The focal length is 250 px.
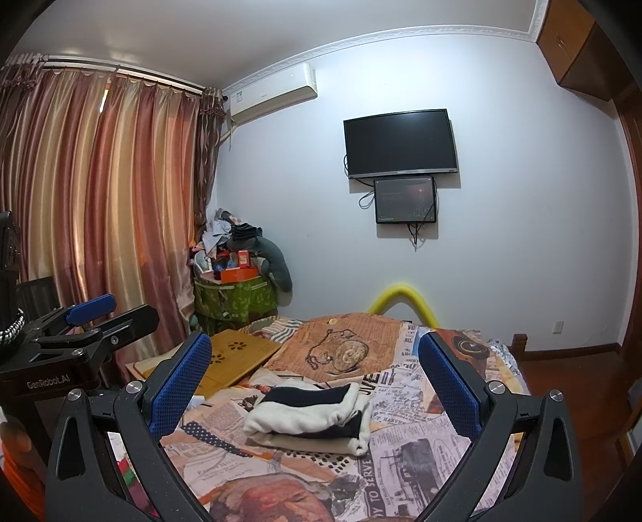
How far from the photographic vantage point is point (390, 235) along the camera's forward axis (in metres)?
1.588

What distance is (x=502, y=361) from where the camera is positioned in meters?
0.603

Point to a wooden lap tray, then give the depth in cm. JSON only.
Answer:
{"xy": [237, 353], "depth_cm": 92.7}

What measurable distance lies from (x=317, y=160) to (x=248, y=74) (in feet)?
4.177

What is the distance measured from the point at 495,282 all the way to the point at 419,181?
826mm

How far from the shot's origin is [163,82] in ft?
4.815

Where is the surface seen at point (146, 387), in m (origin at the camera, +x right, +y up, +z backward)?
(-0.059, -0.043, -0.066)

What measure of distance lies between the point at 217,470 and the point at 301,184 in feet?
5.994

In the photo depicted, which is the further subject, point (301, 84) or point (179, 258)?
point (179, 258)

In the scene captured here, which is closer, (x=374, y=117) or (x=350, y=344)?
(x=350, y=344)

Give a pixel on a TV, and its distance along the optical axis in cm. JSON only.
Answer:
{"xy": [401, 142], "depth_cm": 137.9}

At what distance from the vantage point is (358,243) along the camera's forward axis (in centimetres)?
170.2

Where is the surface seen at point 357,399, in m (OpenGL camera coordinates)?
(0.090, -0.262, -0.437)

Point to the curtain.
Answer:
(100, 200)

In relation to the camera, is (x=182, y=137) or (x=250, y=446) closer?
(x=250, y=446)

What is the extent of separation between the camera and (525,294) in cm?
119.1

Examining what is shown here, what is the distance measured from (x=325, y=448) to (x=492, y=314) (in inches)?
60.21

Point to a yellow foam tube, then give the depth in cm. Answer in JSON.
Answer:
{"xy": [402, 290], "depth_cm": 157.4}

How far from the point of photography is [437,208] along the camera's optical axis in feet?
4.637

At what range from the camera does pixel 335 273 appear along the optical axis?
1.817 metres

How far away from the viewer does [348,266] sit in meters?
1.760
